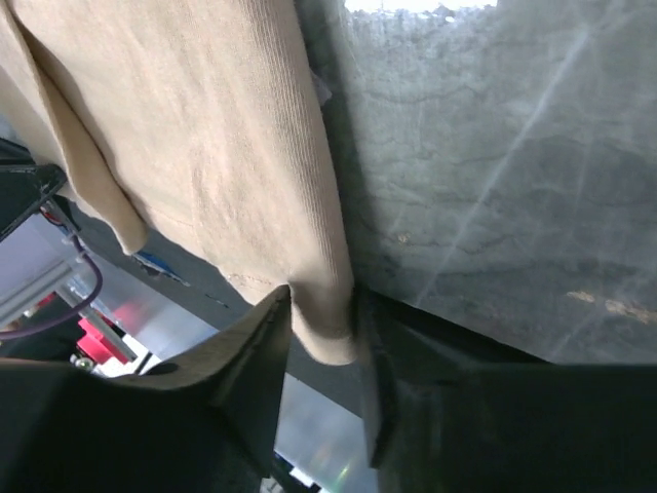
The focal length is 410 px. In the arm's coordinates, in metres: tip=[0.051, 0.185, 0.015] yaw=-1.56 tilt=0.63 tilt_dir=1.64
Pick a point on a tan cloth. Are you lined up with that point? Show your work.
Tan cloth: at (216, 154)
Going straight down, the gripper lands at: (322, 294)
Gap right in the image: about -0.048 m
Gap up in the image: about 0.039 m
Image right, in the arm's axes = (cos(yaw), sin(yaw)) = (cos(-1.56), sin(-1.56)) = (0.011, -1.000)
Image up, in the arm's axes = (-sin(yaw), cos(yaw)) = (1.000, 0.011)
Move = gap right * image right + gap up * image up = -0.048 * (0.011, -1.000) + 0.039 * (1.000, 0.011) = (0.038, 0.048) m
New position = tip + move = (0.051, 0.185) + (0.038, 0.048) = (0.089, 0.233) m
Length of the move = sqrt(0.038^2 + 0.048^2) = 0.061 m
Lined up (within 0.02 m)? 0.061 >= 0.02, so no
